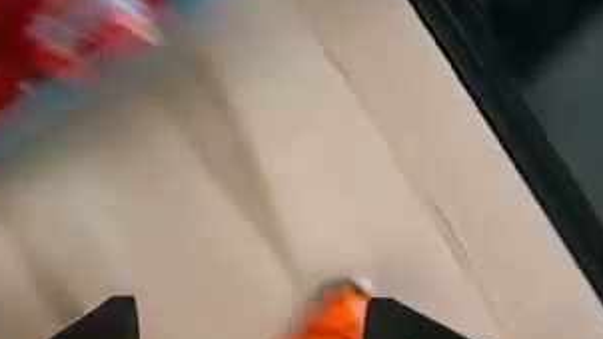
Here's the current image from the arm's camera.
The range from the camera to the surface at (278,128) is 0.314 metres.
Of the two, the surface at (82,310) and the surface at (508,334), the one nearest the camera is the surface at (82,310).
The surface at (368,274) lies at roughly 0.311 metres from the camera.
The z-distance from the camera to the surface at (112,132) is 0.296 metres.
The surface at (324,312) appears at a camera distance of 0.298 metres.
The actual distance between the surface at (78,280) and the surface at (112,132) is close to 0.070 metres.
